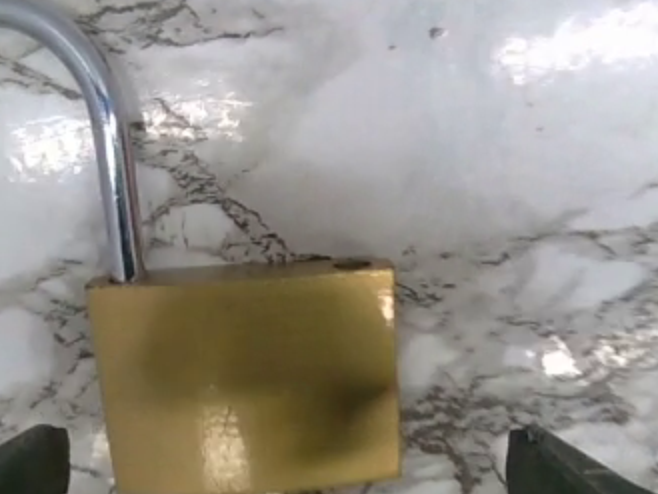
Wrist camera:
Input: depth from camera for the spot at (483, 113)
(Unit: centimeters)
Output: About 17.6 centimeters.
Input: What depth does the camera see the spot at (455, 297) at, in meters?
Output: About 0.184 meters.
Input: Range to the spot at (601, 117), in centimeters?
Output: About 17.7 centimeters.
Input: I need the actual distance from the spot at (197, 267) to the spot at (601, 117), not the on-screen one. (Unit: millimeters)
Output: About 95 millimeters.
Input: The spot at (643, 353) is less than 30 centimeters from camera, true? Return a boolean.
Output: True
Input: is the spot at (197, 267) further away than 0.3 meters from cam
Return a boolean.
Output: False
